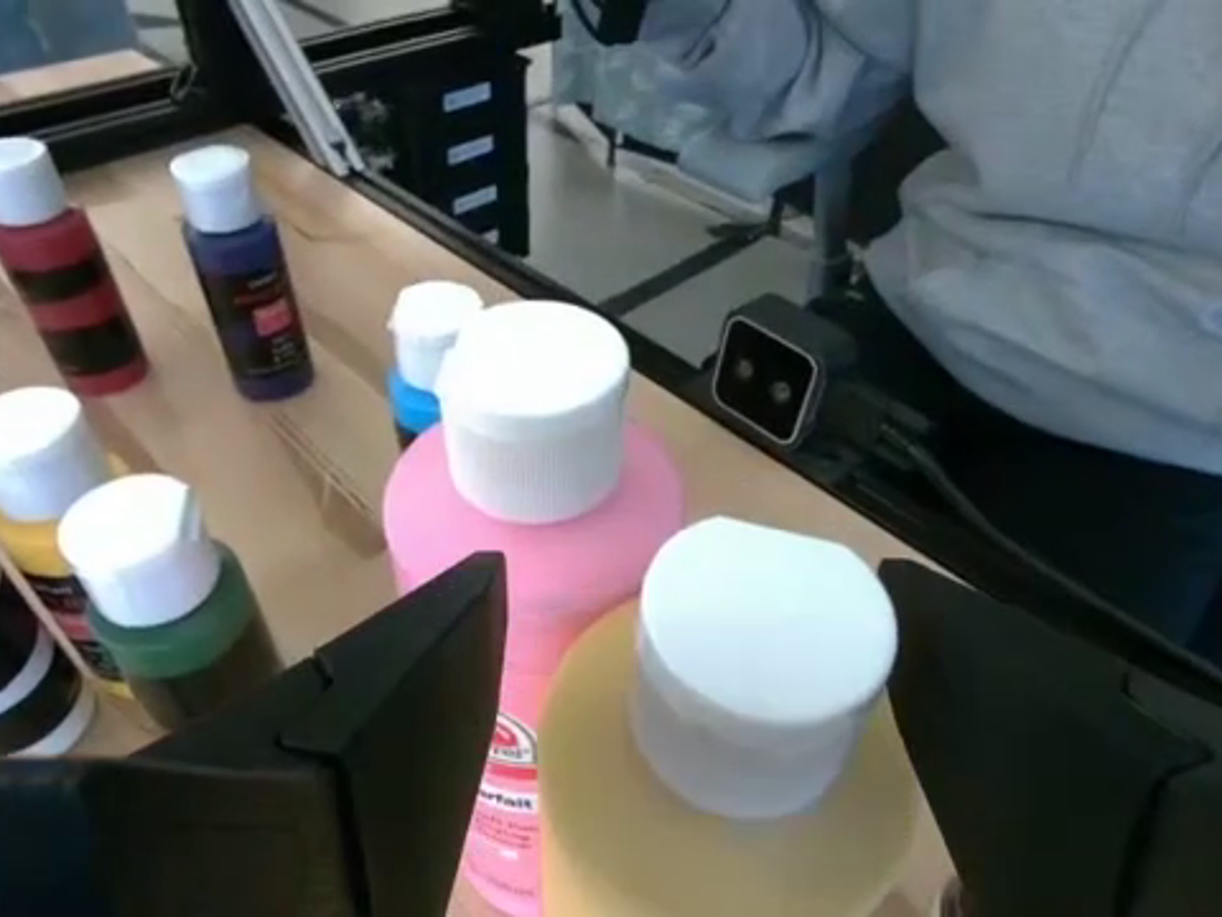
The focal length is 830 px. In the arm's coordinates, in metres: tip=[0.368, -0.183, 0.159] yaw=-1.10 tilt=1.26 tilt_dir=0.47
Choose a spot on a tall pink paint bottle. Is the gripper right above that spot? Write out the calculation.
Tall pink paint bottle: pixel (535, 482)
Where the gripper would land: (700, 609)
Offset right in the picture ~ -0.022 m
Offset up in the picture ~ 0.017 m
Picture right, in the arm's axes = (cos(yaw), sin(yaw)) = (cos(-1.10), sin(-1.10)) = (0.454, -0.891)
Picture up, in the arm's axes = (-sin(yaw), cos(yaw)) = (0.891, 0.454)
Move = offset right * picture right + offset up * picture up = -0.022 * (0.454, -0.891) + 0.017 * (0.891, 0.454) = (0.005, 0.027) m
Goal = tip + move = (0.368, -0.183) + (0.005, 0.027) = (0.373, -0.156) m
Length of the move = sqrt(0.005**2 + 0.027**2) = 0.027 m
Lined up (within 0.02 m)? 0.027 >= 0.02, so no
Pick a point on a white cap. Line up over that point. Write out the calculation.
White cap: pixel (136, 543)
Where the gripper would land: (700, 609)
Offset right in the picture ~ -0.112 m
Offset up in the picture ~ 0.049 m
Picture right, in the arm's axes = (cos(yaw), sin(yaw)) = (cos(-1.10), sin(-1.10)) = (0.454, -0.891)
Picture up, in the arm's axes = (-sin(yaw), cos(yaw)) = (0.891, 0.454)
Move = offset right * picture right + offset up * picture up = -0.112 * (0.454, -0.891) + 0.049 * (0.891, 0.454) = (-0.007, 0.122) m
Goal = tip + move = (0.368, -0.183) + (-0.007, 0.122) = (0.361, -0.061) m
Length of the move = sqrt((-0.007)**2 + 0.122**2) = 0.122 m
Lined up before the move (within 0.02 m)? 0.122 >= 0.02, so no
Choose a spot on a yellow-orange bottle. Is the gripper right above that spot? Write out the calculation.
Yellow-orange bottle: pixel (34, 449)
Where the gripper would land: (700, 609)
Offset right in the picture ~ -0.147 m
Offset up in the picture ~ 0.076 m
Picture right, in the arm's axes = (cos(yaw), sin(yaw)) = (cos(-1.10), sin(-1.10)) = (0.454, -0.891)
Picture up, in the arm's axes = (-sin(yaw), cos(yaw)) = (0.891, 0.454)
Move = offset right * picture right + offset up * picture up = -0.147 * (0.454, -0.891) + 0.076 * (0.891, 0.454) = (0.001, 0.165) m
Goal = tip + move = (0.368, -0.183) + (0.001, 0.165) = (0.369, -0.018) m
Length of the move = sqrt(0.001**2 + 0.165**2) = 0.165 m
Lined up (within 0.02 m)? 0.165 >= 0.02, so no
